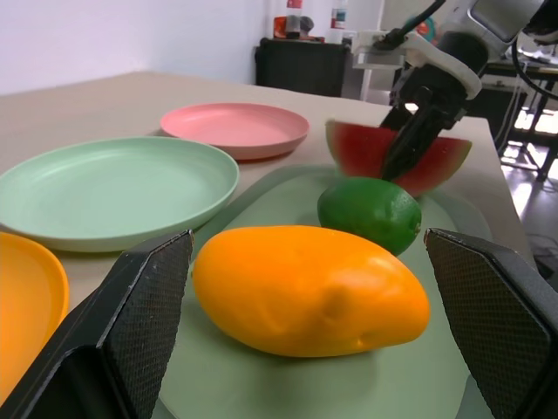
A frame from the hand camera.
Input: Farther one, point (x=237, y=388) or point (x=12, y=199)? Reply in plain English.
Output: Point (x=12, y=199), by depth.
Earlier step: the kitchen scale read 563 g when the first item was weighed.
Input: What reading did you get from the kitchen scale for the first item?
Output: 563 g
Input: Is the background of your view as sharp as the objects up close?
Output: No, it's blurrier
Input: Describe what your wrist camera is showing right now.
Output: A tabletop with an orange mango-like fruit between two dark gripper fingers, a green fruit and a watermelon slice behind it, several colored plates, and another robot arm in the background.
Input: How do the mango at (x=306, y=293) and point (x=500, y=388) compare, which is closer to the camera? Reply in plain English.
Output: Closer: point (x=500, y=388)
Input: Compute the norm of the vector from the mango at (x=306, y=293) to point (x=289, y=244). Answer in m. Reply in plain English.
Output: Looks like 0.027 meters.
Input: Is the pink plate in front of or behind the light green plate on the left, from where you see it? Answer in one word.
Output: Behind
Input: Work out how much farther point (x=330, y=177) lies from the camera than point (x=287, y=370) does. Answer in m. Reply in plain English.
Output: My estimate is 0.193 meters.
